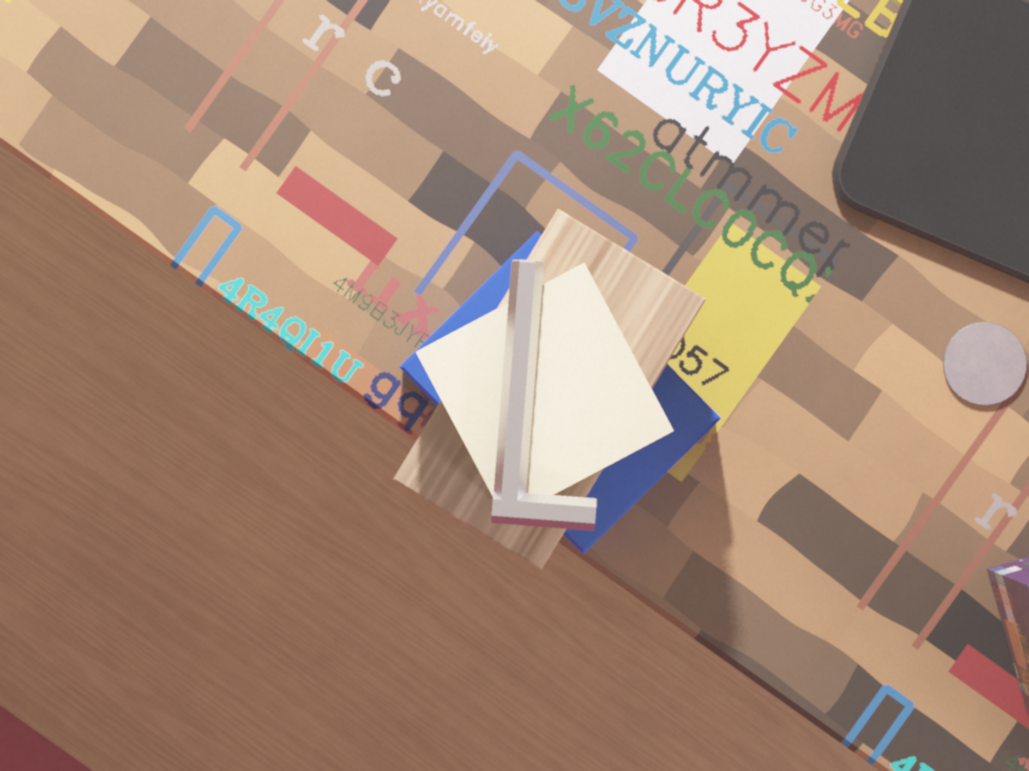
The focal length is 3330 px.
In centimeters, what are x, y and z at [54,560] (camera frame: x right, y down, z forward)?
(-26.7, 10.2, 193.2)

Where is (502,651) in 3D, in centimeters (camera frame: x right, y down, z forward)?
(-0.7, 15.5, 193.2)

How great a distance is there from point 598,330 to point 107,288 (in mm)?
1105

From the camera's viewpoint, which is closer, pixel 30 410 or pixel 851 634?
pixel 851 634

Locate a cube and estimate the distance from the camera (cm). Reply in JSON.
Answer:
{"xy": [571, 387], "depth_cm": 85.8}

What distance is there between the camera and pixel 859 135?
979 millimetres

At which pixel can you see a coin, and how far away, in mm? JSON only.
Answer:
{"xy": [984, 363], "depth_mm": 985}

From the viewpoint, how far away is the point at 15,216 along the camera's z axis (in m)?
1.93

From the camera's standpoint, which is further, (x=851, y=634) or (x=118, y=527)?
(x=118, y=527)

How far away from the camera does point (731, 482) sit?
3.239ft

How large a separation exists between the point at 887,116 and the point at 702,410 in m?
0.11

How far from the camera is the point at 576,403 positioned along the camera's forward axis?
0.86 metres

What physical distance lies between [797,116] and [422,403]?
0.14 m

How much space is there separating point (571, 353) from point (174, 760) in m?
1.12

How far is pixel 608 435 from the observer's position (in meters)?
0.86

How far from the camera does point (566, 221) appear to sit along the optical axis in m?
0.91

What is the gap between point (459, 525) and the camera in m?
1.93

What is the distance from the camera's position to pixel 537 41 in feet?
3.24

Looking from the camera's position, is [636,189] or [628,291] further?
[636,189]
